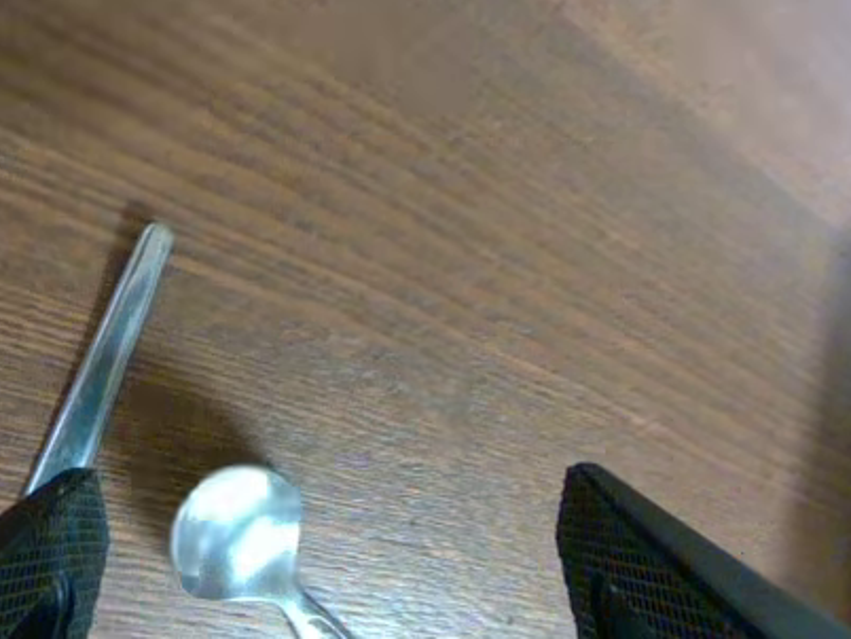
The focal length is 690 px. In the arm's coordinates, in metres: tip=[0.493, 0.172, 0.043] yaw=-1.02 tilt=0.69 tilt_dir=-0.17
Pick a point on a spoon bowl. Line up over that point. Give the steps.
Spoon bowl: pixel (240, 534)
Going straight down, the gripper lands at: (210, 432)
Gap right in the image ~ 0.005 m
Gap up in the image ~ -0.020 m
Image right, in the arm's axes = (cos(yaw), sin(yaw)) = (cos(-1.02), sin(-1.02)) = (0.523, -0.852)
Image up, in the arm's axes = (-sin(yaw), cos(yaw)) = (0.852, 0.523)
Move = gap right * image right + gap up * image up = 0.005 * (0.523, -0.852) + (-0.020) * (0.852, 0.523) = (-0.014, -0.015) m
New position = tip + move = (0.493, 0.172) + (-0.014, -0.015) = (0.479, 0.157) m
Distance to move = sqrt((-0.014)**2 + (-0.015)**2) = 0.021 m
Lined up to begin with (within 0.02 m)? 0.021 >= 0.02, so no
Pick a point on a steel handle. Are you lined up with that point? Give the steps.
Steel handle: pixel (109, 362)
Going straight down, the gripper lands at: (210, 432)
Gap right in the image ~ -0.021 m
Gap up in the image ~ 0.016 m
Image right, in the arm's axes = (cos(yaw), sin(yaw)) = (cos(-1.02), sin(-1.02)) = (0.523, -0.852)
Image up, in the arm's axes = (-sin(yaw), cos(yaw)) = (0.852, 0.523)
Move = gap right * image right + gap up * image up = -0.021 * (0.523, -0.852) + 0.016 * (0.852, 0.523) = (0.003, 0.026) m
New position = tip + move = (0.493, 0.172) + (0.003, 0.026) = (0.496, 0.198) m
Distance to move = sqrt(0.003**2 + 0.026**2) = 0.026 m
Lined up (within 0.02 m)? 0.026 >= 0.02, so no
